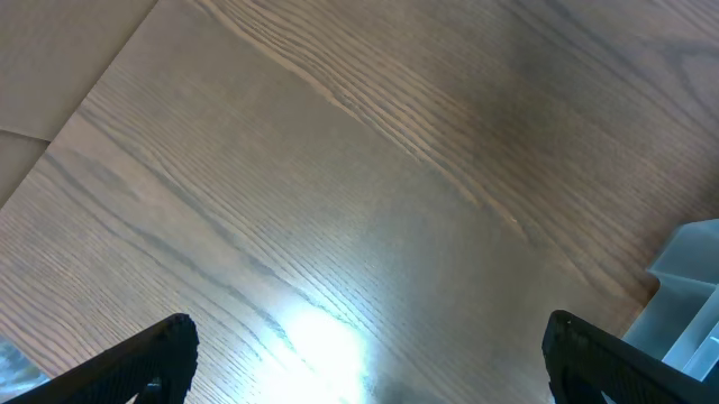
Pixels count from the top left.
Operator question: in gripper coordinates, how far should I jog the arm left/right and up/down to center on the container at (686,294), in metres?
0.299 m right; 0.150 m down

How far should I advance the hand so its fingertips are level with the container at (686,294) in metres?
0.191 m

